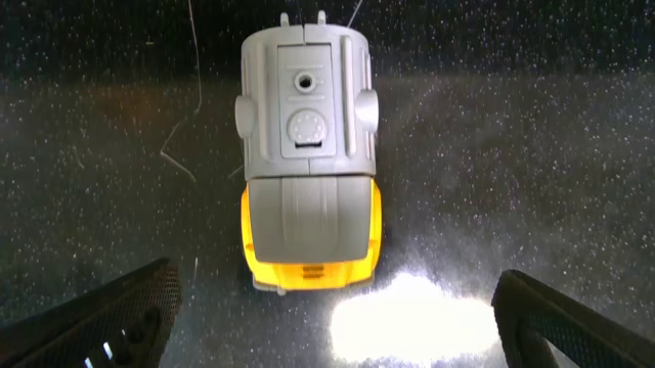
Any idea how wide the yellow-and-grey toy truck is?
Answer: About 4.4 centimetres.
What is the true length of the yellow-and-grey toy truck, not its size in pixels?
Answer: About 9.3 centimetres.
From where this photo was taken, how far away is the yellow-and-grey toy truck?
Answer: About 10.4 centimetres.
